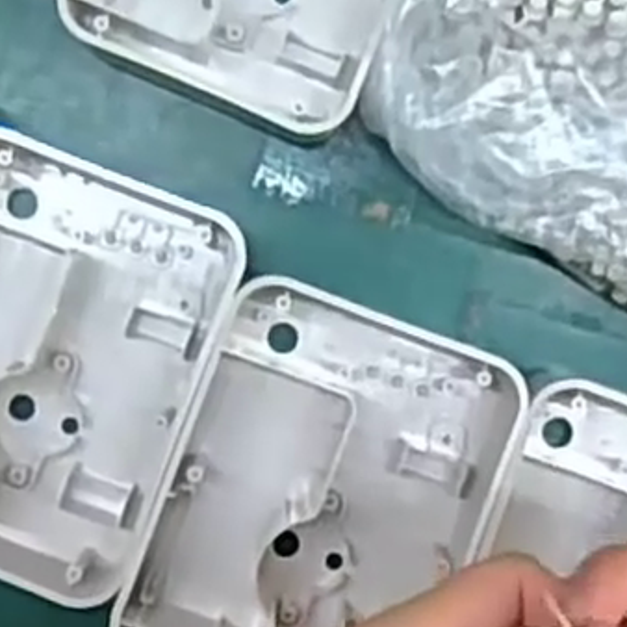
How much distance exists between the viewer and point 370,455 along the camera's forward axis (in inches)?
17.00

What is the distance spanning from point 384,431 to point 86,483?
0.327ft

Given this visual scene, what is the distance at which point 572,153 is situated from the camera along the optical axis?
1.237 feet

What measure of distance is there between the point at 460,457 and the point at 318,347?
6.0 cm

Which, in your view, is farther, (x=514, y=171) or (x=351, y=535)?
(x=351, y=535)

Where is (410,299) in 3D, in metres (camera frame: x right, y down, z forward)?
(0.034, -0.005, 0.439)

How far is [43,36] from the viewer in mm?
428

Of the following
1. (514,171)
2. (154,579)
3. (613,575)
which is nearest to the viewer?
(613,575)

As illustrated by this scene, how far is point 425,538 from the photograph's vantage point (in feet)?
1.412

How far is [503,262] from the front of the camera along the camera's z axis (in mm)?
435

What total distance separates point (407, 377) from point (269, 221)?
70mm

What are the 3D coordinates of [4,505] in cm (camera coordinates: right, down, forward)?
(-10.0, 6.2, 42.2)

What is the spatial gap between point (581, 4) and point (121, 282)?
0.175 meters

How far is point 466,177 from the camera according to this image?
381 mm

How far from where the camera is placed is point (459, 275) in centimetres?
43.7

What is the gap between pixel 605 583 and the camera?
0.295m

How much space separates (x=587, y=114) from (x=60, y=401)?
0.196m

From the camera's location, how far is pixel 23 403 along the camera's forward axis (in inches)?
16.85

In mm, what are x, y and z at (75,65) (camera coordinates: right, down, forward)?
(-81, -84, 430)

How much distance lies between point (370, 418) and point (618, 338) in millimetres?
89

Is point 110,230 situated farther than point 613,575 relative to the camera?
Yes

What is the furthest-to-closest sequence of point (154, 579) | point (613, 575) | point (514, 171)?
point (154, 579) → point (514, 171) → point (613, 575)
